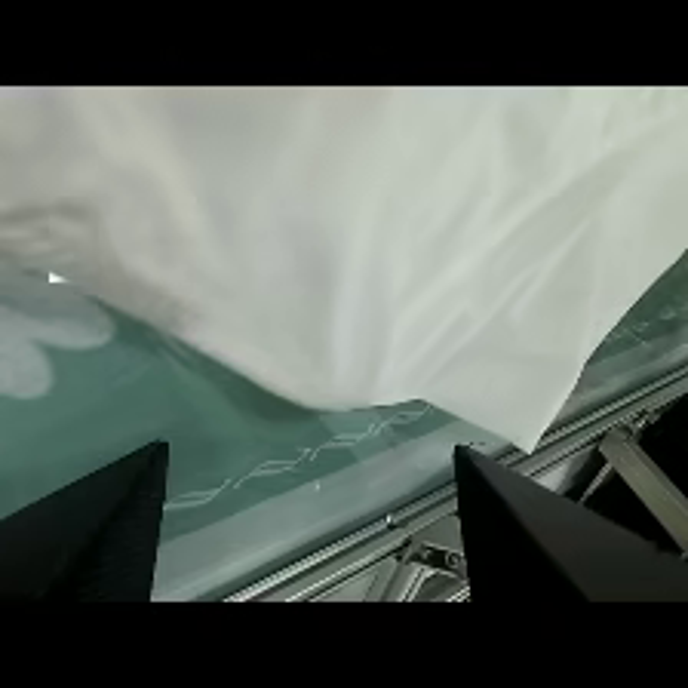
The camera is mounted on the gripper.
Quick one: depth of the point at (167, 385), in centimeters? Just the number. 20.7
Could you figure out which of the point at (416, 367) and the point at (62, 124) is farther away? point at (416, 367)
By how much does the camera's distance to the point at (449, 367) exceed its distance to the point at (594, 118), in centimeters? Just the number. 4.3
